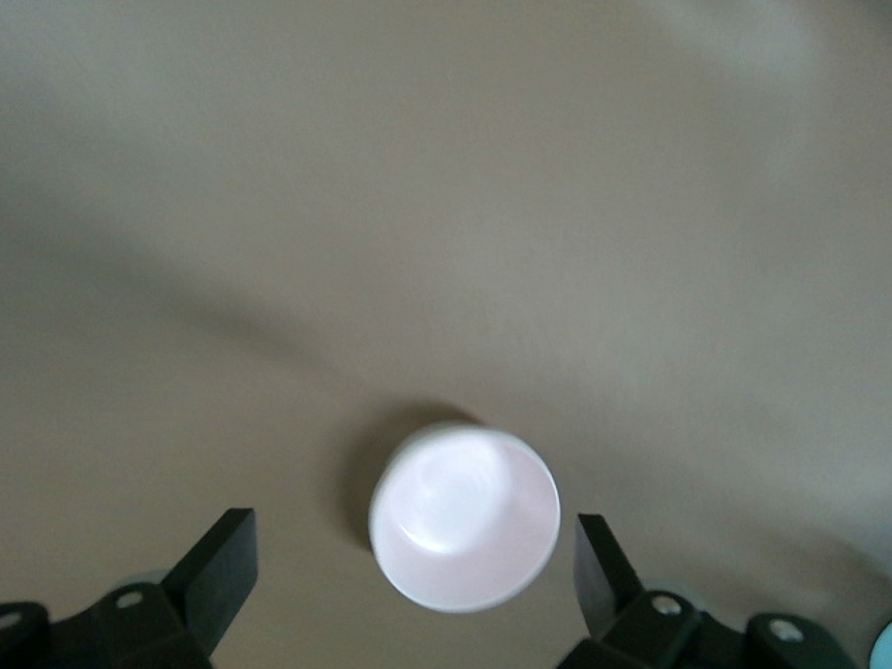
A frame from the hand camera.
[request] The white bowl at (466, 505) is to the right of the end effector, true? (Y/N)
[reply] Y
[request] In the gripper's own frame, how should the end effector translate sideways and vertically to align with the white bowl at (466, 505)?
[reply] right by 0.8 in, down by 2.4 in
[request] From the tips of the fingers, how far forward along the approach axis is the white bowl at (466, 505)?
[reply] 7.3 in
